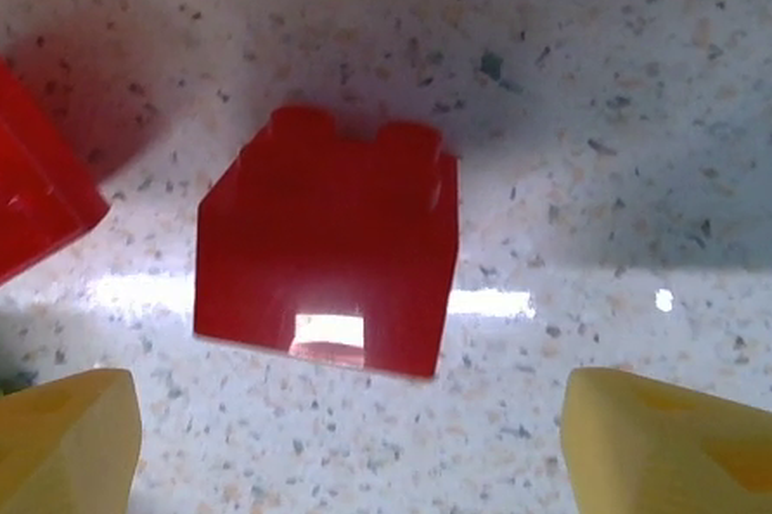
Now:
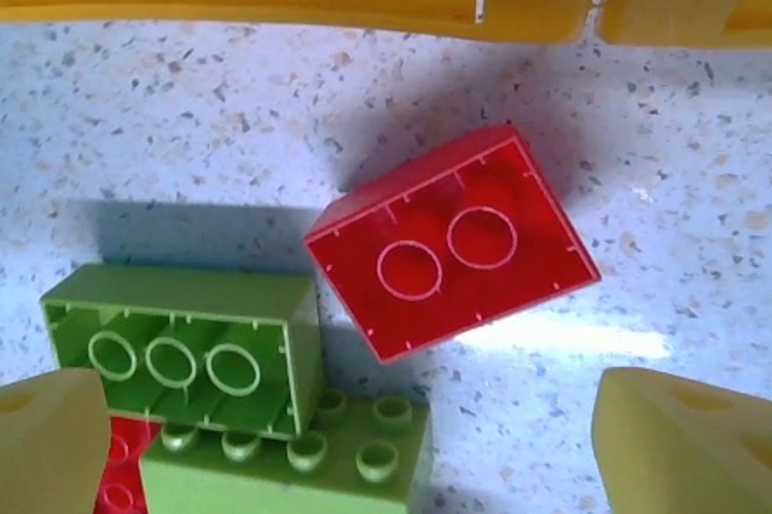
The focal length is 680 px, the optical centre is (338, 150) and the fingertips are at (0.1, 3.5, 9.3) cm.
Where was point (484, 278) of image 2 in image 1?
out of view
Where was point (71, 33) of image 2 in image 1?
out of view
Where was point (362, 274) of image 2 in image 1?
out of view
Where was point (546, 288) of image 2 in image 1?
[37, 244]
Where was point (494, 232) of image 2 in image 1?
out of view
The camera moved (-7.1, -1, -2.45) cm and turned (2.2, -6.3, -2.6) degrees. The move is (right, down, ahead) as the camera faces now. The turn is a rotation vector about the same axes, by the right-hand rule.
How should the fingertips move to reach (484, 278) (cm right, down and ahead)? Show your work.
Same point in image 1: out of view, so can't triangulate
Depth ~ 12.9 cm
Right of the camera = (x - centre x) * depth / focal length = (484 - 338) * 12.9 / 680 = 2.8 cm
Down from the camera = (y - centre y) * depth / focal length = (278 - 150) * 12.9 / 680 = 2.4 cm
Offset = (right, down, depth) - fingertips = (2.8, 2.4, 12.9) - (0.1, 3.5, 9.3) = (2.7, -1.1, 3.6) cm
Would closing now pinch that exact spot? no
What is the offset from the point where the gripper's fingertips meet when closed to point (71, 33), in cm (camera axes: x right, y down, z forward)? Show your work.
Same point in image 1: out of view, so can't triangulate
Depth ~ 16.3 cm
Right of the camera = (x - centre x) * depth / focal length = (71 - 338) * 16.3 / 680 = -6.4 cm
Down from the camera = (y - centre y) * depth / focal length = (33 - 150) * 16.3 / 680 = -2.8 cm
Offset = (right, down, depth) - fingertips = (-6.4, -2.8, 16.3) - (0.1, 3.5, 9.3) = (-6.5, -6.3, 7.0) cm
Would closing now pinch that exact spot? no
